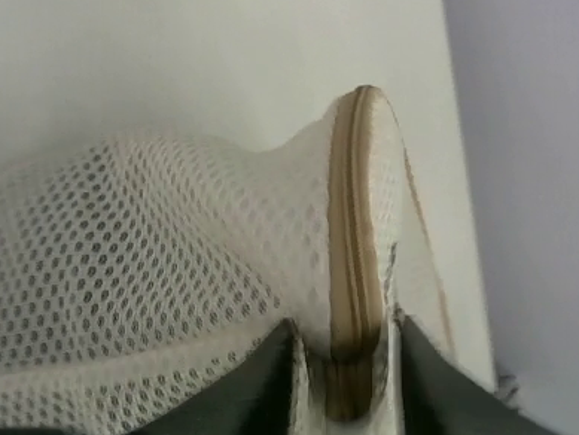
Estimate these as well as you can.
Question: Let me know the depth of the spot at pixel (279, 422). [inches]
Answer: 5

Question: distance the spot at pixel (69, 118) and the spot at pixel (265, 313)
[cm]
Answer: 16

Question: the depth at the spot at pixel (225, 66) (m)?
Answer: 0.36

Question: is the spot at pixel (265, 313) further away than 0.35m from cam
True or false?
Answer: False

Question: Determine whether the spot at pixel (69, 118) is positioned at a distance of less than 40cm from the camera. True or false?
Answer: True

